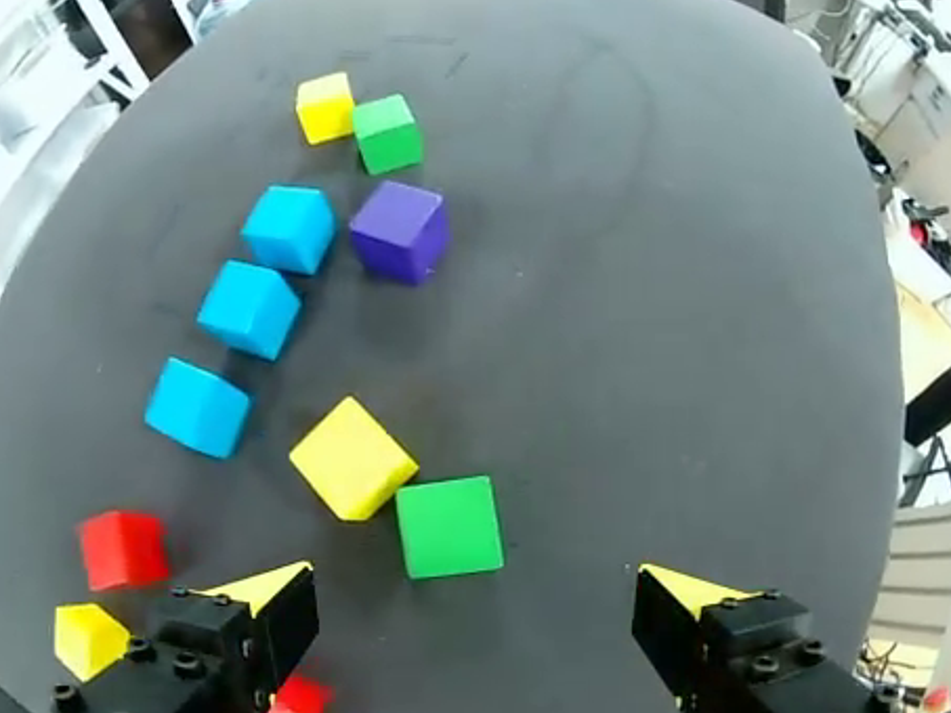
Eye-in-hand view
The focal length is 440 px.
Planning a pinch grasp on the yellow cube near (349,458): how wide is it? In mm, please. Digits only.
35
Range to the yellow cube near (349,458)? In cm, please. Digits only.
14.2
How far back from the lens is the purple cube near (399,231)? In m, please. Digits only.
0.165
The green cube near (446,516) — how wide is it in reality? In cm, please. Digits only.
3.0
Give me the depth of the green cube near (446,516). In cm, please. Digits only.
13.7
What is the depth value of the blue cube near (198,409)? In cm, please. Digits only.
14.8
